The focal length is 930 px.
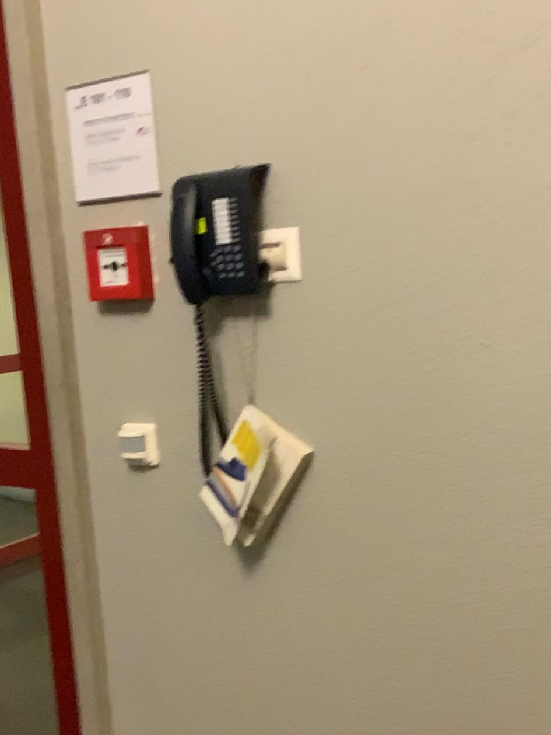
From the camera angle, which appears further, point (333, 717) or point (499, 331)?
point (333, 717)

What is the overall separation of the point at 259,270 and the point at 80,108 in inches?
20.4

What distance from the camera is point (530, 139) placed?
4.31 feet

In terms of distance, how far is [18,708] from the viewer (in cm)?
235

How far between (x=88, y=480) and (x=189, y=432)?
0.30m

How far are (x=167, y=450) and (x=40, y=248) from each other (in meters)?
0.49

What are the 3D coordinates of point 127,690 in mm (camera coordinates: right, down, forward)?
(-311, 680, 1926)

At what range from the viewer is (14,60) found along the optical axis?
190cm

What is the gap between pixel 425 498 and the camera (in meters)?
1.48

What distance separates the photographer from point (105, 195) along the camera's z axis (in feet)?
5.84

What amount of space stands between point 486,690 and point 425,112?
906 mm

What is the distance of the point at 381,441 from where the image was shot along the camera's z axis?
1511mm

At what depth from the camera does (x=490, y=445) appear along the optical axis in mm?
1402

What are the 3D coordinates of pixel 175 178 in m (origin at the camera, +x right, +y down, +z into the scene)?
(-0.18, -0.33, 1.67)

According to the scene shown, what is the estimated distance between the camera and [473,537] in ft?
4.71

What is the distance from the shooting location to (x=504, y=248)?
136 cm

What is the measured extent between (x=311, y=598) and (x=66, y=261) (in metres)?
0.81

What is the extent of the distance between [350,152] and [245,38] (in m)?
0.28

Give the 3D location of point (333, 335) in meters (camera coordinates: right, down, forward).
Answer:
(0.10, -0.05, 1.54)
